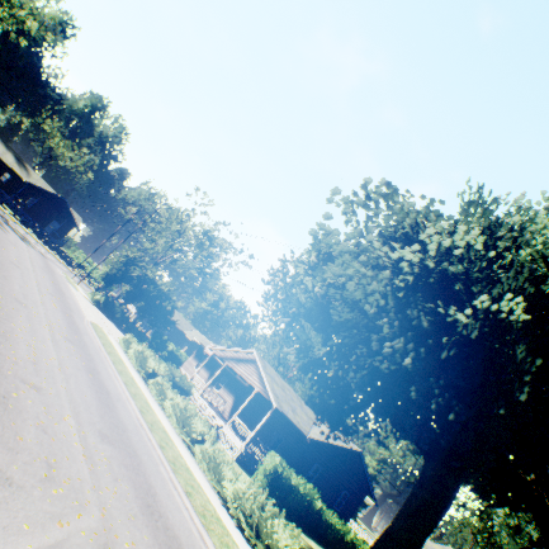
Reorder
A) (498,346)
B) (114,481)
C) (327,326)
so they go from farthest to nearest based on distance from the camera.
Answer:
(327,326), (498,346), (114,481)

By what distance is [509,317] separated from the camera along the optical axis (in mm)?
13213

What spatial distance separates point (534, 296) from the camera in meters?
15.1

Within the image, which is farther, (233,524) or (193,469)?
(193,469)

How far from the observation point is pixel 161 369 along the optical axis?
26.2 meters

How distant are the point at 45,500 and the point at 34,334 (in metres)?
9.27

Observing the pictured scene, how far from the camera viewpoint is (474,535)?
8326cm

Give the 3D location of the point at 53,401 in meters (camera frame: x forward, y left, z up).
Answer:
(10.88, 5.99, -3.39)

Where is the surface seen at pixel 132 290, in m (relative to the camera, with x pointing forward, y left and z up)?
(42.15, 15.08, -1.61)

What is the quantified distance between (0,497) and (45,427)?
3280 mm

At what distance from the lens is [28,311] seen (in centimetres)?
1662

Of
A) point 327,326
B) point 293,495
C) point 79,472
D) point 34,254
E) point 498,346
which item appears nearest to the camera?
point 79,472

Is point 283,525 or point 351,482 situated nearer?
point 283,525

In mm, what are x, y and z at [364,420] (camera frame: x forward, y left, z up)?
(20257, -4235, -6898)

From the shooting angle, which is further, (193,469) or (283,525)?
(193,469)

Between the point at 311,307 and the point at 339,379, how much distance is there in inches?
162

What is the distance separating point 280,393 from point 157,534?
74.5ft

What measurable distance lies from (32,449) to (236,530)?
910 centimetres

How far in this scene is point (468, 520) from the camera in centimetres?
8454

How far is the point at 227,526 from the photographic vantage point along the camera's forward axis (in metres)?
14.0

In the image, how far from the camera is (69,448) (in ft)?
30.6

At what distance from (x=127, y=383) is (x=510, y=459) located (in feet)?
54.4

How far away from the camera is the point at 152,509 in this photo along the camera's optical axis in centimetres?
1044
